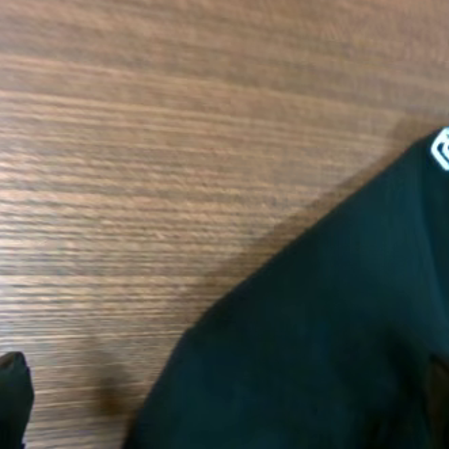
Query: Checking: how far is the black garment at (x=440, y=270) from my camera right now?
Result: 178 mm
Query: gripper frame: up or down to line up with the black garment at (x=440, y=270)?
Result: down
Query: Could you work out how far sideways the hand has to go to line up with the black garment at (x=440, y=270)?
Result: 85 mm right
